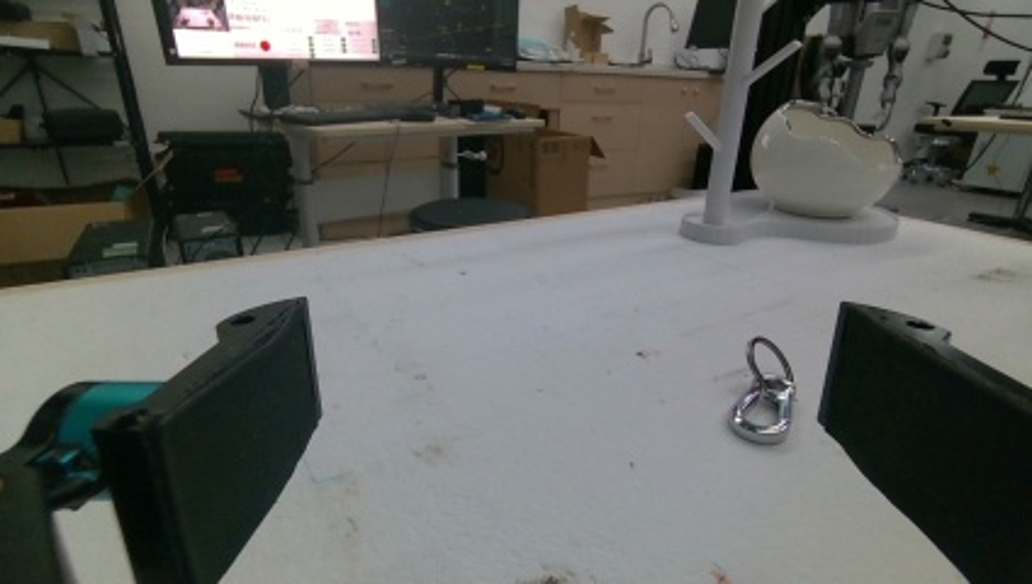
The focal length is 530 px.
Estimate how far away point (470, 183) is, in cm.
236.0
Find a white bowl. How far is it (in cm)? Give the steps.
Location: (826, 166)
Opposite edges: (757, 136), (879, 196)
Apparent size = √((879 − 757)² + (196 − 136)²) = 136 px
Actual size ≈ 12.6 cm
Distance = focal length × actual size ÷ apparent size = 530 × 12.6 ÷ 136 = 49.1 cm
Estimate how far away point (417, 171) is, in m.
1.966
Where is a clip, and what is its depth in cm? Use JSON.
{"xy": [772, 390], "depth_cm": 24.4}
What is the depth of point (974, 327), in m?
0.326
